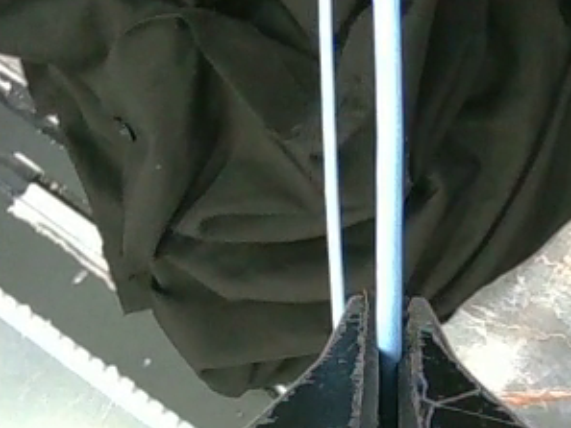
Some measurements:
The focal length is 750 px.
**Question:** Kindly provide the distance between pixel (283, 421) and the shirt @ (231, 66).
**Answer:** 0.234 metres

**Question:** What's the depth to the shirt @ (231, 66)?
**Answer:** 0.306 metres

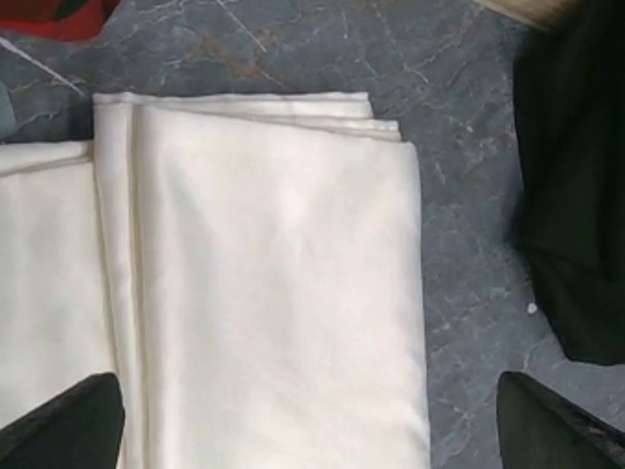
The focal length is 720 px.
**Question:** Kindly provide the distance between the folded cream cloth @ (269, 348) and pixel (166, 348).
**Answer:** 0.049 metres

**Question:** What's the depth to pixel (403, 376)?
**Answer:** 0.360 metres

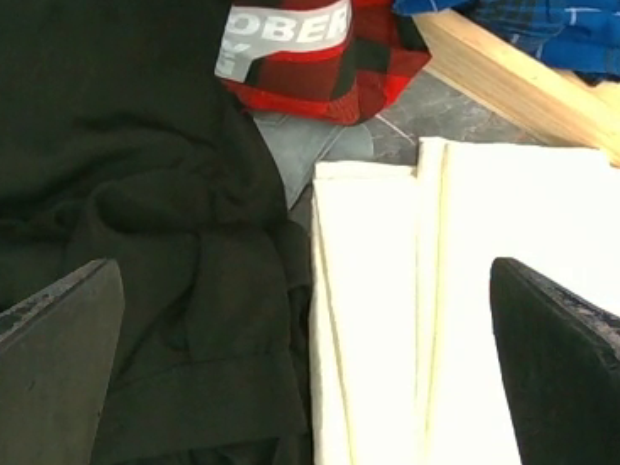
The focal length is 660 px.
**Question:** Kindly provide the distance between pixel (602, 122) and the crumpled black shirt @ (16, 136).
**Answer:** 0.343 metres

**Question:** What's the depth to the crumpled black shirt @ (16, 136)?
**Answer:** 0.331 metres

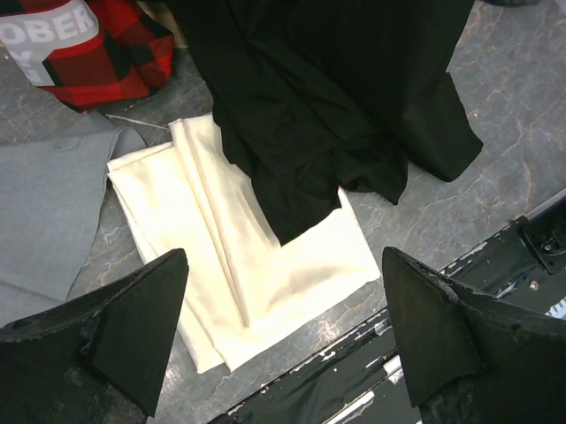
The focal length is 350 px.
**Question:** Kindly provide the distance between pixel (255, 223) and the folded cream cloth @ (239, 256).
**Answer:** 0.039 metres

**Question:** What's the depth to the folded cream cloth @ (239, 256)?
**Answer:** 0.347 metres

